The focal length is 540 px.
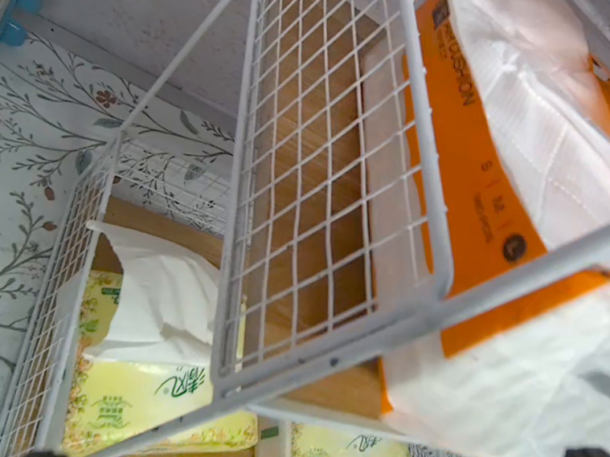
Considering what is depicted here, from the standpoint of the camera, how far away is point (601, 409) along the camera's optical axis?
0.150 m

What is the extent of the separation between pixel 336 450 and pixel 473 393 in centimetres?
26.6

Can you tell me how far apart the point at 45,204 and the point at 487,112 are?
0.342 m

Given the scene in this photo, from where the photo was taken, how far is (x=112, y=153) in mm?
375

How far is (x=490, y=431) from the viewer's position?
161mm

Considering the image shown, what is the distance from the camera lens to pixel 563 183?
136mm

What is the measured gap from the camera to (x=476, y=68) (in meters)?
0.146

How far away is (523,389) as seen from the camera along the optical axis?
0.478ft

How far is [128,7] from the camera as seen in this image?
466 mm

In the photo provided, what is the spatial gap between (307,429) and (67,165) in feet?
0.830

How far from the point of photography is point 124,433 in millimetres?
308

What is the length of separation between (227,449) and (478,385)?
9.90 inches

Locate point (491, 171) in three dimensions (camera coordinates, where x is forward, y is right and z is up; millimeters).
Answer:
(139, 49, 14)

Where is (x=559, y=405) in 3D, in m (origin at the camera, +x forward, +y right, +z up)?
(0.149, 0.070, -0.045)

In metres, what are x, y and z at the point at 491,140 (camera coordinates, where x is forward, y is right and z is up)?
(0.142, 0.050, 0.023)

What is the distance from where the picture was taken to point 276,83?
20.3 centimetres
